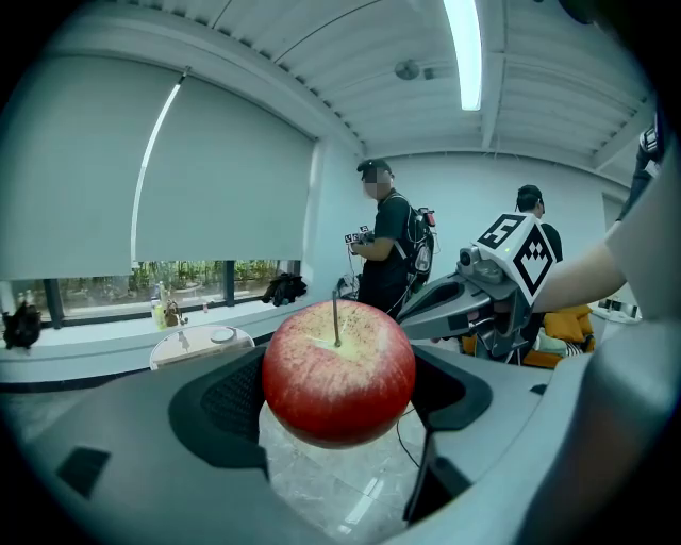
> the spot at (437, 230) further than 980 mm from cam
yes
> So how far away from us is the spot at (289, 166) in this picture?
190.9 cm or so.
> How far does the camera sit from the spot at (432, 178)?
The depth is 230.5 cm.
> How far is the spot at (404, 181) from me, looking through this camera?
257.3 cm or so.
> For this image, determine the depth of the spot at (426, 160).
230.8 cm.
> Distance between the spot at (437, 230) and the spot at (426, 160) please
Straight line: 129.6 cm.
